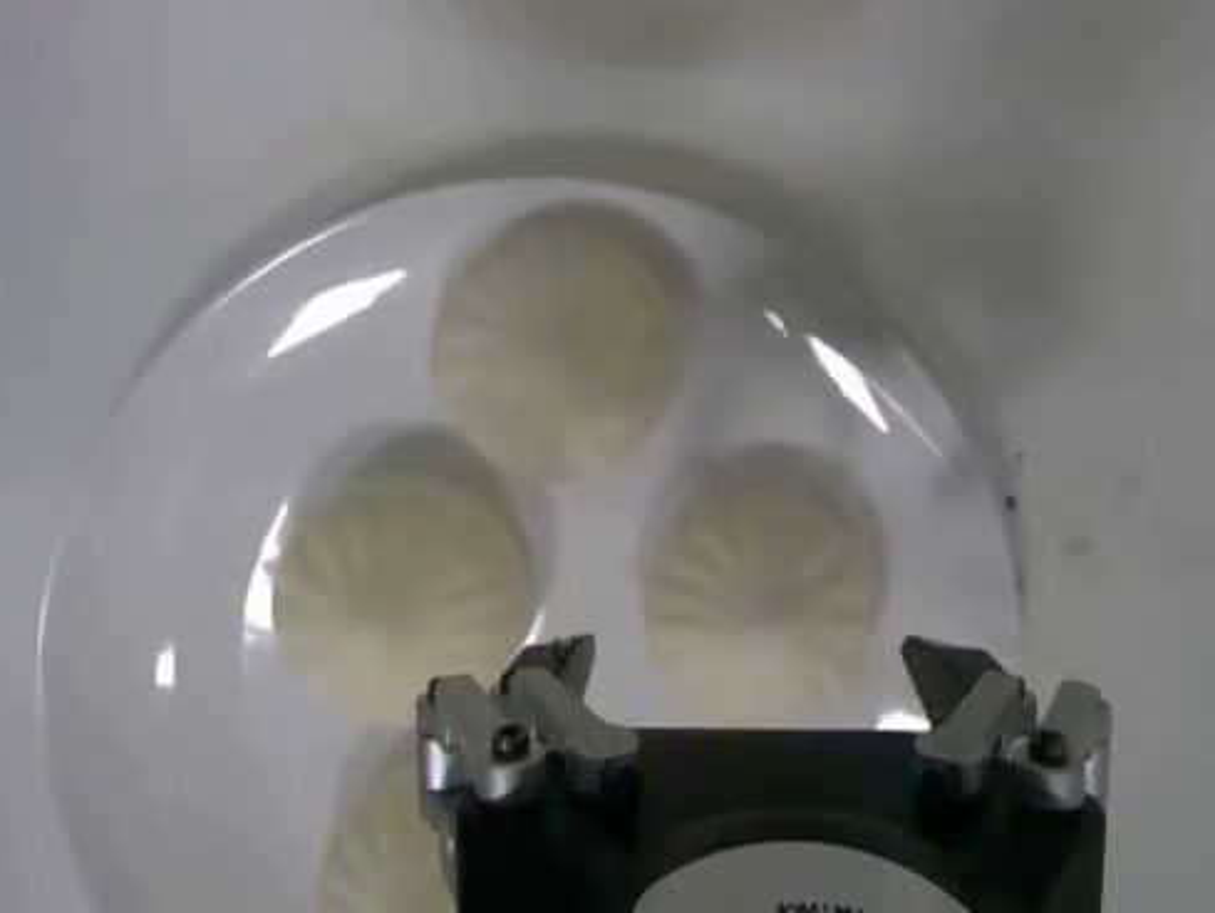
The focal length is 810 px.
Jaw opening for one of the buns? I need it in centimetres. Leave out the unit. -> 7.9
How far away from the viewer does the buns sit? I need it in centimetres. Leave out the unit. -> 26.4
